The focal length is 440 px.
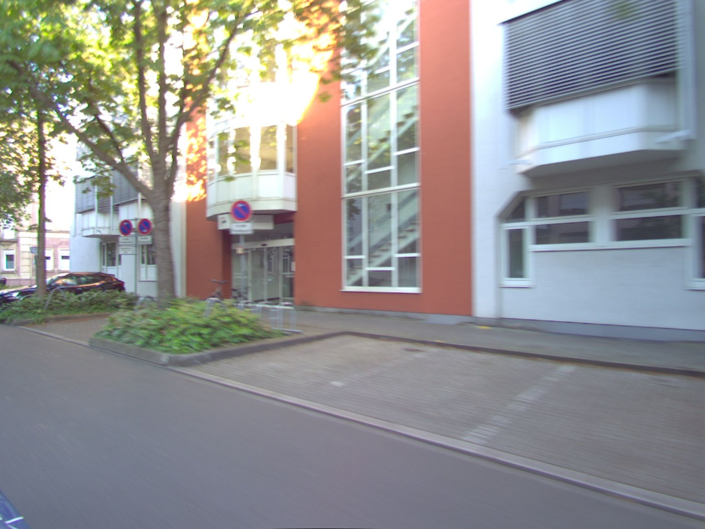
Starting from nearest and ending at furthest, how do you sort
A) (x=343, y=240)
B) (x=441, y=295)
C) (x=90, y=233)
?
1. (x=441, y=295)
2. (x=343, y=240)
3. (x=90, y=233)

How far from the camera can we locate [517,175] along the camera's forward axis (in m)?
10.2

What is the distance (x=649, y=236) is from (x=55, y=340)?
42.2ft

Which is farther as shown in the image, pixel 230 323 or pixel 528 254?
pixel 528 254

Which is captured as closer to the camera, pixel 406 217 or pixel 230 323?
pixel 230 323

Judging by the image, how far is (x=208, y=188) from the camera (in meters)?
16.0

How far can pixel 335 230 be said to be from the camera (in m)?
13.8

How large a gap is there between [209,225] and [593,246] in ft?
45.7

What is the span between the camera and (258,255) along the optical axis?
62.3 feet

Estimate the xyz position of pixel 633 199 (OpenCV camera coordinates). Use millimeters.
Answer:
(5599, -1261, 9129)

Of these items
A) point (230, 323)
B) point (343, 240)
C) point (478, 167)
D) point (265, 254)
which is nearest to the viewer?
point (230, 323)

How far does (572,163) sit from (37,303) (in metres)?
15.2

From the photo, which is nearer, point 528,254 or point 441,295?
point 528,254

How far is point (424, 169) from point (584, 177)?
5.34 metres

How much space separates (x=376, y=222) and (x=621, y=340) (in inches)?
319

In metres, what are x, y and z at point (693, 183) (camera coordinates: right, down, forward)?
(6.30, -1.46, 8.52)

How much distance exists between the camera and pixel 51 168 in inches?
542

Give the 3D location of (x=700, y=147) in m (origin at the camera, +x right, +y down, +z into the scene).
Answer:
(6.21, -2.04, 8.22)

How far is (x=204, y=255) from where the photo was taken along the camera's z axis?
18.2m

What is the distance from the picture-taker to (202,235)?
1833 cm

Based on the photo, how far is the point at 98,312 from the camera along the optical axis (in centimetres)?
1433

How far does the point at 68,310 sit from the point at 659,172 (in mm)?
16050

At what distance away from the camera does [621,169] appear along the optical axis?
8960 millimetres
